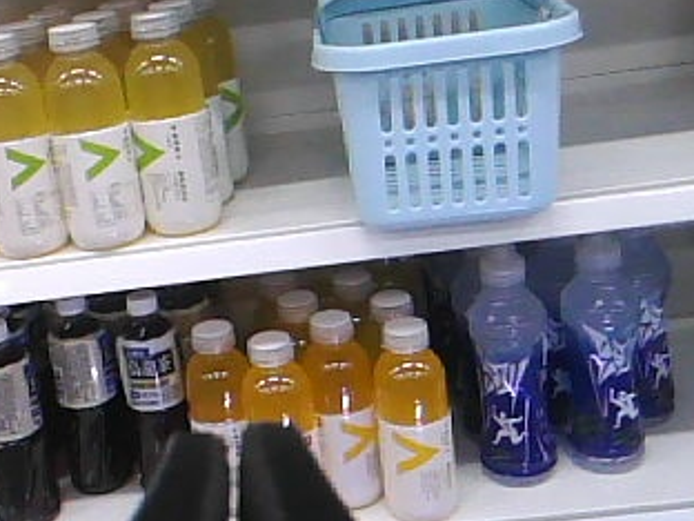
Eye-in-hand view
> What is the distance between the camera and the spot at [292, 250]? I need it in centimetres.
That's 89.5 cm.
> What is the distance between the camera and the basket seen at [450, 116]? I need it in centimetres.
That's 82.5 cm.
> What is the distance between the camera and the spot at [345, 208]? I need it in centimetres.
That's 93.9 cm.
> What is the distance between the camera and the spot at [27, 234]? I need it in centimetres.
That's 81.6 cm.
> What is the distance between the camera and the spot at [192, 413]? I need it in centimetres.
That's 101.7 cm.
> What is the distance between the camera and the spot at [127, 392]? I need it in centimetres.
That's 104.3 cm.
